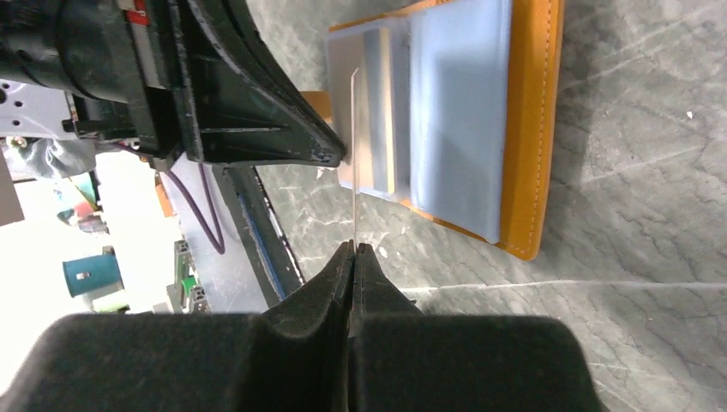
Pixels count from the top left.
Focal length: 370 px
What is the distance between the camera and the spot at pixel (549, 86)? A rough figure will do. 13 cm
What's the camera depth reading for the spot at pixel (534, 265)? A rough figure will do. 16 cm
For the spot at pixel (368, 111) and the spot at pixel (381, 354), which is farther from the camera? the spot at pixel (368, 111)
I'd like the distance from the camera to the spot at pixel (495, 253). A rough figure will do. 18 cm
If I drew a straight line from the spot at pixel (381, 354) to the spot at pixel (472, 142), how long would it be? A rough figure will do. 13 cm
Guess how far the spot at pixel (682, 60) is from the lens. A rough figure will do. 11 cm
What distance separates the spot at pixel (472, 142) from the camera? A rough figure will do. 15 cm
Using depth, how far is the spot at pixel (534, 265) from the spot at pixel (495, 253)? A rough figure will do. 2 cm
